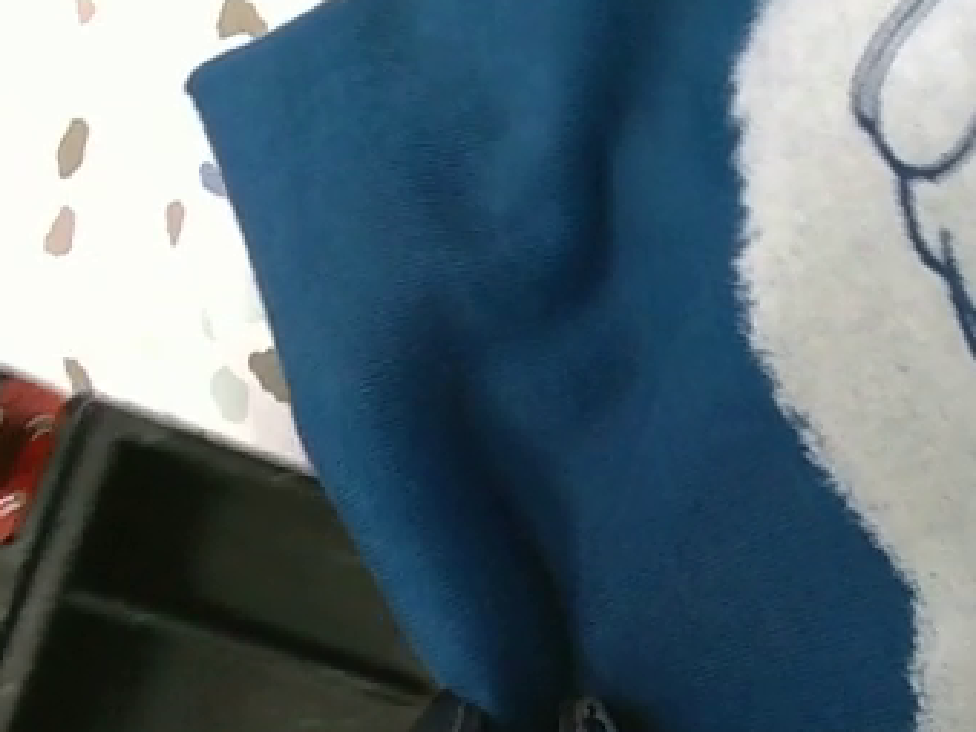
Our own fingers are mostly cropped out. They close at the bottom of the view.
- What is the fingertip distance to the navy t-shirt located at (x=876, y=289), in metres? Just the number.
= 0.070
